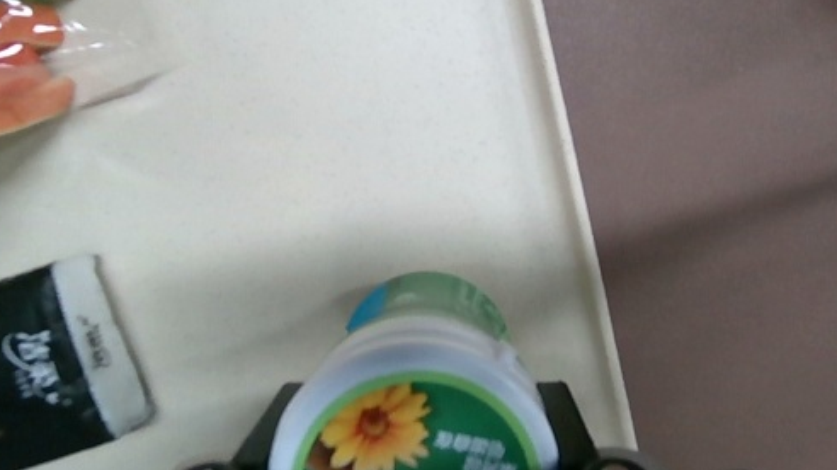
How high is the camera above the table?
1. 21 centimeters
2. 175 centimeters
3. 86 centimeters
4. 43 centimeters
1.
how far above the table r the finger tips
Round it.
6 centimeters.
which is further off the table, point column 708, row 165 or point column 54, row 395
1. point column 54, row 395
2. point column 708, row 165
1.
